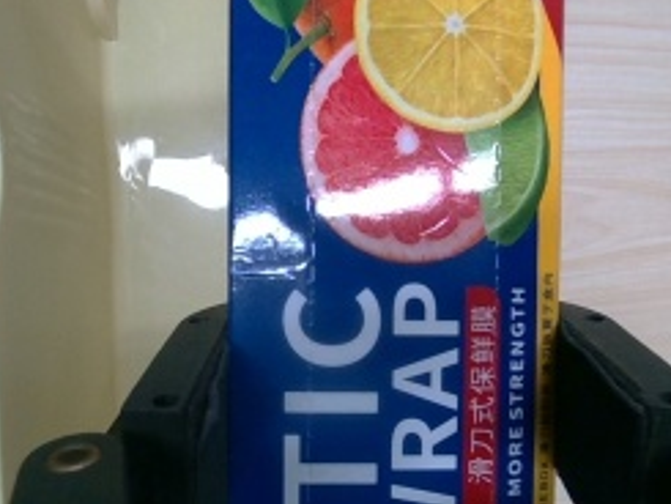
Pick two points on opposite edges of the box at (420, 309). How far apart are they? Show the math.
Actual size ≈ 5.0 cm
Opposite edges: (232, 308), (555, 310)
Size in the image = sqrt((555 - 232)^2 + (310 - 308)^2) = 323 px
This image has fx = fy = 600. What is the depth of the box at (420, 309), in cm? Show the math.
Distance = focal length * actual size / size in the image = 600 * 5.0 / 323 = 9.3 cm
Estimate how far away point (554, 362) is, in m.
0.092
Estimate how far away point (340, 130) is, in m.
0.089
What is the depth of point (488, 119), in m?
0.090
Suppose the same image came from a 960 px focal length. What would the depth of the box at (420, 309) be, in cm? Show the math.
Distance = focal length * actual size / size in the image = 960 * 5.0 / 323 = 14.9 cm
